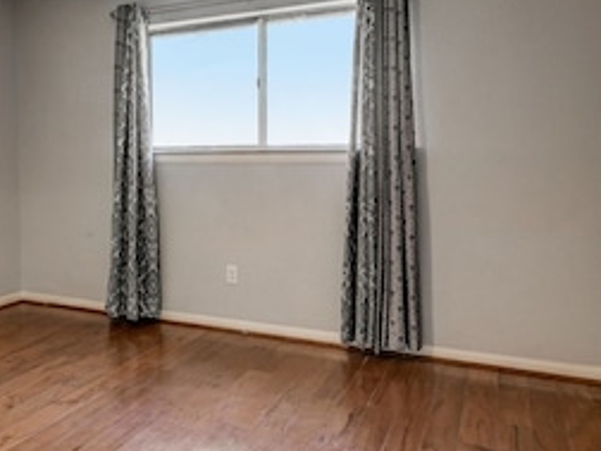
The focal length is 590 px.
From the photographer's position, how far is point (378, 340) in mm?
3538

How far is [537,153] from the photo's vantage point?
3.34 meters

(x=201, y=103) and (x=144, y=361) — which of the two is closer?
(x=144, y=361)

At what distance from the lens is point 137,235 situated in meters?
3.89

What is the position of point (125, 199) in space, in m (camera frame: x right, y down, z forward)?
(-1.22, -0.18, 3.88)

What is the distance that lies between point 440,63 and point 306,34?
79 cm

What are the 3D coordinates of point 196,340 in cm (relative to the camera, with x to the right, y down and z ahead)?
(-68, 70, 370)

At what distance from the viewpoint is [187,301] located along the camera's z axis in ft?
13.1

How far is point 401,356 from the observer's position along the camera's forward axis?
3.57 m

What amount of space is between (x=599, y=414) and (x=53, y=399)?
7.80 feet

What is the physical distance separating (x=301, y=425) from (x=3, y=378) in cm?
151

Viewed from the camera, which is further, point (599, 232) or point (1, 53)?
point (1, 53)

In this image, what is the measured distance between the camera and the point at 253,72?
374 cm

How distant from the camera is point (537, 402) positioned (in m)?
3.09

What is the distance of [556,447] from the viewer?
264 centimetres

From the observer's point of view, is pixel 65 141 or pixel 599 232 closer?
pixel 599 232

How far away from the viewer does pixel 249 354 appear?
3.50 metres

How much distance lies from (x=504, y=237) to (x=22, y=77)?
3.43 m

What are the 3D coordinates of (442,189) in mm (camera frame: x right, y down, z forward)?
(701, -213, 3479)

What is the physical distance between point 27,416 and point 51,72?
8.71ft

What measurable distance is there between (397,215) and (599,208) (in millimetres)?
905
